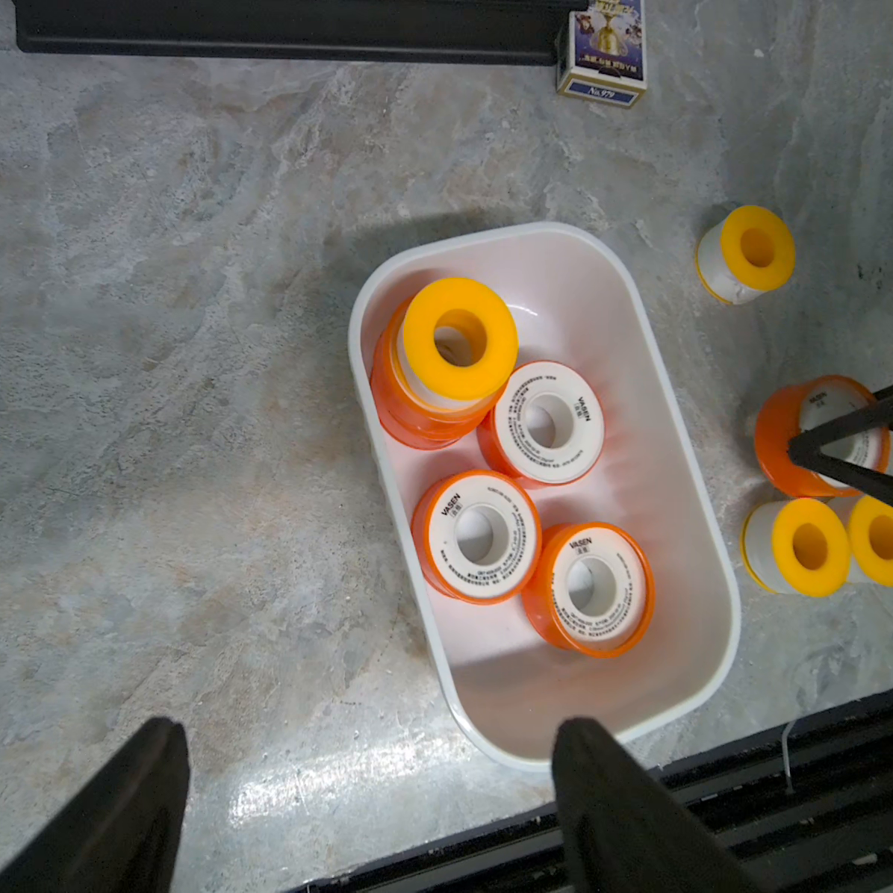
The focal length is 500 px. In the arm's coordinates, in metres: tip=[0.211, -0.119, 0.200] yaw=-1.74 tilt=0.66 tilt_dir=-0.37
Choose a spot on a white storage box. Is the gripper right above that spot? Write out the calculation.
White storage box: pixel (517, 685)
Spot straight below the gripper: (319, 609)
Offset right in the picture ≈ 0.112 m
Offset up in the picture ≈ -0.040 m
Picture right, in the arm's axes = (cos(yaw), sin(yaw)) = (cos(-1.74), sin(-1.74)) = (-0.168, -0.986)
Picture up, in the arm's axes = (-sin(yaw), cos(yaw)) = (0.986, -0.168)
Move = offset right * picture right + offset up * picture up = 0.112 * (-0.168, -0.986) + (-0.040) * (0.986, -0.168) = (-0.058, -0.104) m
New position = tip + move = (0.211, -0.119) + (-0.058, -0.104) = (0.153, -0.223) m
Length of the move = sqrt((-0.058)^2 + (-0.104)^2) = 0.119 m
Lined up (within 0.02 m)? 0.119 >= 0.02, so no
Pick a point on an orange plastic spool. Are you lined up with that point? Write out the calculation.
Orange plastic spool: pixel (591, 558)
Spot straight below the gripper: (319, 609)
Offset right in the picture ≈ 0.156 m
Offset up in the picture ≈ 0.026 m
Picture right, in the arm's axes = (cos(yaw), sin(yaw)) = (cos(-1.74), sin(-1.74)) = (-0.168, -0.986)
Picture up, in the arm's axes = (-sin(yaw), cos(yaw)) = (0.986, -0.168)
Move = offset right * picture right + offset up * picture up = 0.156 * (-0.168, -0.986) + 0.026 * (0.986, -0.168) = (-0.001, -0.158) m
New position = tip + move = (0.211, -0.119) + (-0.001, -0.158) = (0.210, -0.277) m
Length of the move = sqrt((-0.001)^2 + (-0.158)^2) = 0.158 m
Lined up (within 0.02 m)? 0.158 >= 0.02, so no
